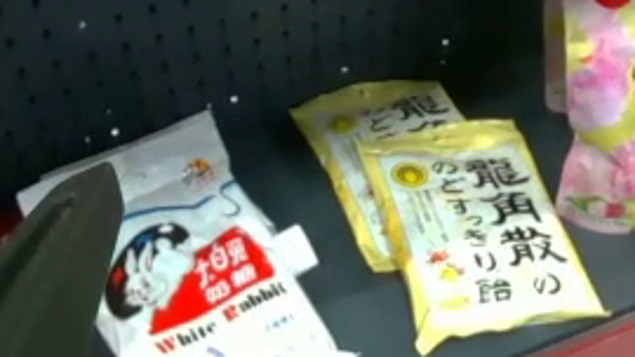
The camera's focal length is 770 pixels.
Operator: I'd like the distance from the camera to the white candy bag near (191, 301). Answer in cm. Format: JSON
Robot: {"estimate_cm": 47.2}
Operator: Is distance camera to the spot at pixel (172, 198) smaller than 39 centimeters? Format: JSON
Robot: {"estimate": false}
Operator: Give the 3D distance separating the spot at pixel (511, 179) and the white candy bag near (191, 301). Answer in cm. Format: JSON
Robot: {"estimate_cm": 25.0}
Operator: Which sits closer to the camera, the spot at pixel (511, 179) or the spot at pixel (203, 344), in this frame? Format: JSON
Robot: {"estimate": "spot at pixel (203, 344)"}
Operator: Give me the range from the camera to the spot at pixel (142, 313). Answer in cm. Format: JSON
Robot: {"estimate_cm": 46.3}
